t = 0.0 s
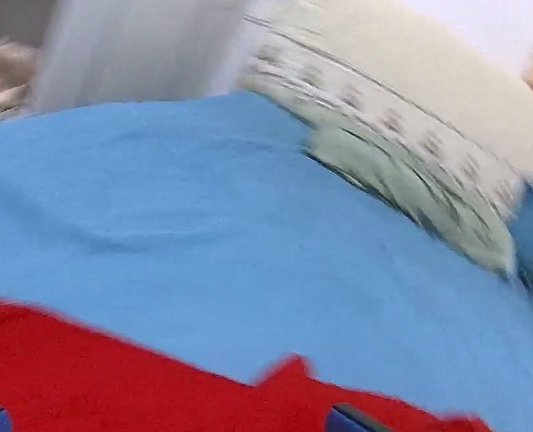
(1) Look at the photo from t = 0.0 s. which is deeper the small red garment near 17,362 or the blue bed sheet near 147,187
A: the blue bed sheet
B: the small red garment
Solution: A
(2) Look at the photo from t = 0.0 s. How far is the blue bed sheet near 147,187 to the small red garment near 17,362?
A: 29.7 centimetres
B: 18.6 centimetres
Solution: A
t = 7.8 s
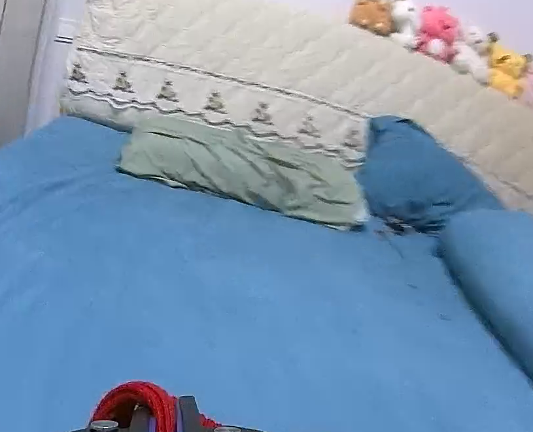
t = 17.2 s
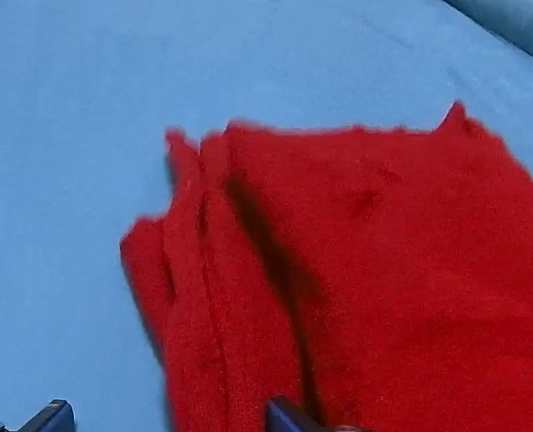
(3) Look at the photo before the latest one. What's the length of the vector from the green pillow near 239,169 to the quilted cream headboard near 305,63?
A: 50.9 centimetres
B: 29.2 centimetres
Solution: A
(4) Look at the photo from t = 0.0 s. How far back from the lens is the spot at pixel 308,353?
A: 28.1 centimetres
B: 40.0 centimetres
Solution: B
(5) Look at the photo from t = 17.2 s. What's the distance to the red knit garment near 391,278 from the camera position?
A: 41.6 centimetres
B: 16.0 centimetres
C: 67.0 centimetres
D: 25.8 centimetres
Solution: B
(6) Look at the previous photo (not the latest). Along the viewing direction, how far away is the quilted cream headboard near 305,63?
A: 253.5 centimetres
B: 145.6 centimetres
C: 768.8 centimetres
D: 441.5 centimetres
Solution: B
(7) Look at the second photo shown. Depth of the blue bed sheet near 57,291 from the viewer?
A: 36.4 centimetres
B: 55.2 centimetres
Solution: B
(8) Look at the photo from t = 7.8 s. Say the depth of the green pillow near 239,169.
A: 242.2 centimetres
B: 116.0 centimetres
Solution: B
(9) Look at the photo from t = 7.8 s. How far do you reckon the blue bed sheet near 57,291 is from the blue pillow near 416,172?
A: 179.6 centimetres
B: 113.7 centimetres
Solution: B
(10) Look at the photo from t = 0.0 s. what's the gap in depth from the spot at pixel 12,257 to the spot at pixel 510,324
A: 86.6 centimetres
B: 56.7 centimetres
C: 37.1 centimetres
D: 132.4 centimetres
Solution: B
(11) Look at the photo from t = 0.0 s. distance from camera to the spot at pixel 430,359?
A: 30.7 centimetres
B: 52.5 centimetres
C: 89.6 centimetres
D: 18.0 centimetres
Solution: B
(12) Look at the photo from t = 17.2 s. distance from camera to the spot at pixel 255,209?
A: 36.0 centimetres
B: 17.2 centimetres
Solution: B
